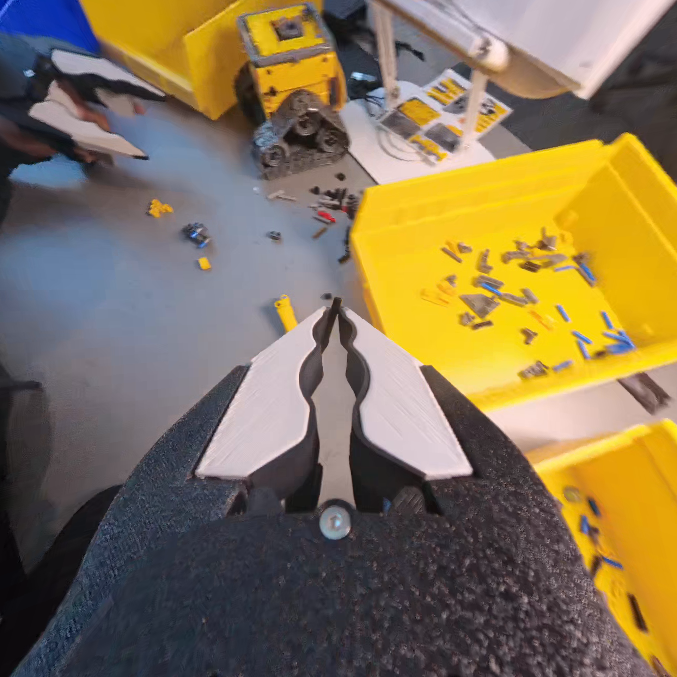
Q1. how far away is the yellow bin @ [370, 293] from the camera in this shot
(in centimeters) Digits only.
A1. 29.0

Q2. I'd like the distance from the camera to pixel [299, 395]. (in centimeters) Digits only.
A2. 8.3

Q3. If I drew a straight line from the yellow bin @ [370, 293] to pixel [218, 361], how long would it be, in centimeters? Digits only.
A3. 18.3

